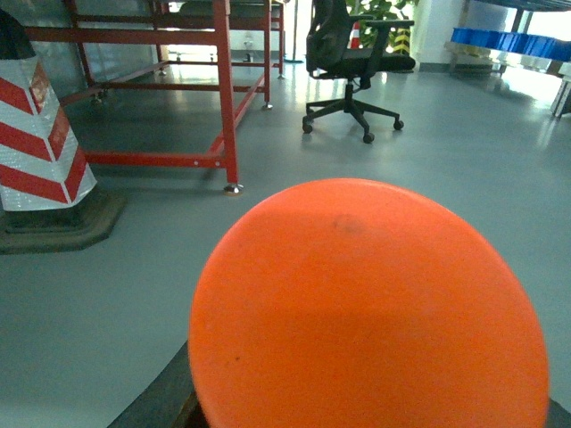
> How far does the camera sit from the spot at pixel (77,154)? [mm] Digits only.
1157
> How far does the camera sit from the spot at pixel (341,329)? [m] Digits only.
0.063
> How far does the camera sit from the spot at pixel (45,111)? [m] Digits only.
1.023
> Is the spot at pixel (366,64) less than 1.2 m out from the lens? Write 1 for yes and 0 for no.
0
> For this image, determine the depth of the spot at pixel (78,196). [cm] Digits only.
112.9
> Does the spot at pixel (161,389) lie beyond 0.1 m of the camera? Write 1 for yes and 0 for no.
0
